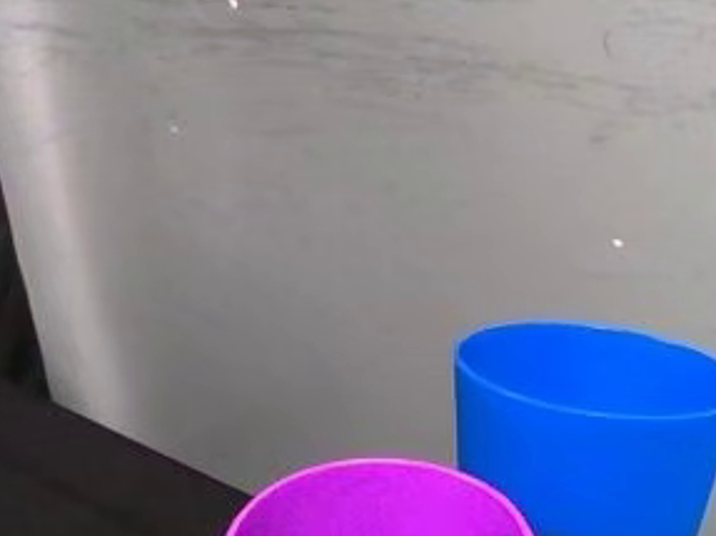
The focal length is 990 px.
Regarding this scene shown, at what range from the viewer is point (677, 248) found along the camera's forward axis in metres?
0.630

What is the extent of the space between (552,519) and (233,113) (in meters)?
0.639

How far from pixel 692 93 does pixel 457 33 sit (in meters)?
0.161

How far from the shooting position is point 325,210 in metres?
0.794

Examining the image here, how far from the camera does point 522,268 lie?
70.3 centimetres

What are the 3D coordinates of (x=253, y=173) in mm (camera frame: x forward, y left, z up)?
(828, 89, 80)

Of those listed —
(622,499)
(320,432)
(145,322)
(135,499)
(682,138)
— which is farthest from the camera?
(145,322)

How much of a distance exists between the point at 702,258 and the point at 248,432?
1.662 ft

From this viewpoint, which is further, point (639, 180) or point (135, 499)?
point (639, 180)

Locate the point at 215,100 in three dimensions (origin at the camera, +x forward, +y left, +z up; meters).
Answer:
(0.823, 0.120, 0.141)

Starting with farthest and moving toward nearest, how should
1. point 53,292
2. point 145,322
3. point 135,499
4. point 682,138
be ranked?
point 53,292 > point 145,322 > point 682,138 > point 135,499

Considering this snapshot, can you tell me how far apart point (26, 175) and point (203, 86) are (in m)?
0.306

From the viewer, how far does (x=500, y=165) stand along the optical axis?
68.4cm

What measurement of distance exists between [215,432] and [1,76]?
426 millimetres

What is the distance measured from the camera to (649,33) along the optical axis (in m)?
0.591

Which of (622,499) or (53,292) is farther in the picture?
(53,292)

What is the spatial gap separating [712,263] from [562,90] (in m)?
0.142

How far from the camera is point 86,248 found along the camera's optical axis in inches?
40.11

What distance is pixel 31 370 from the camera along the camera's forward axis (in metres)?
0.988

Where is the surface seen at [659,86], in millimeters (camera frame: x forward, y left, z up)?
(598, -180, 110)

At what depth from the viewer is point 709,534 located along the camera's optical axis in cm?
69.7

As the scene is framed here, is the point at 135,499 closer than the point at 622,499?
No

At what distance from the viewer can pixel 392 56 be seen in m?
0.703
